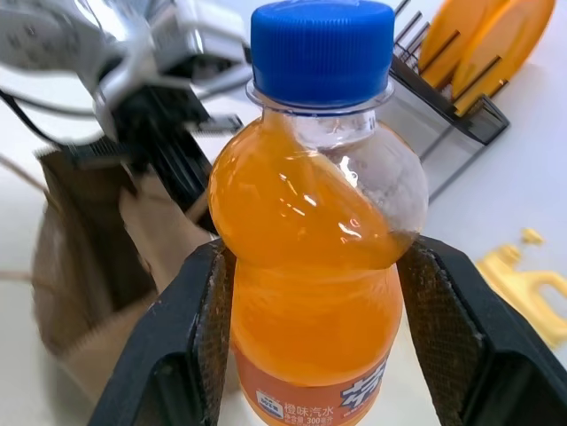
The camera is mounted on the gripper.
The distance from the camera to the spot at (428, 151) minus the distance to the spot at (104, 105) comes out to 0.454 metres.
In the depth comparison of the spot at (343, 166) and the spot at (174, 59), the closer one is the spot at (343, 166).
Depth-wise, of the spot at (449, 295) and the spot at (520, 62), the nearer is the spot at (449, 295).
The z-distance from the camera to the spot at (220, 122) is 0.228 metres.
